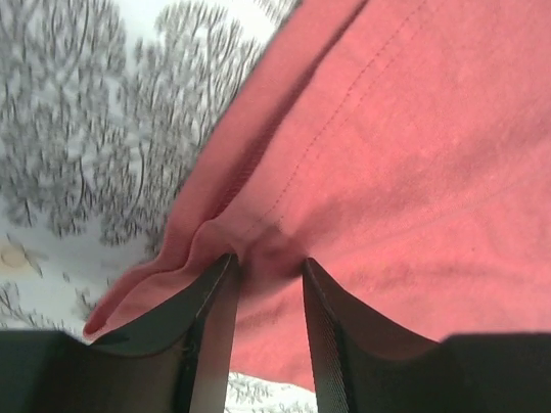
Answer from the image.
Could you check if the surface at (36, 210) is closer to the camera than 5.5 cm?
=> no
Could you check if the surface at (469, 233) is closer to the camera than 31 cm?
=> yes
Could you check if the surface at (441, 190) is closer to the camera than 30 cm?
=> yes
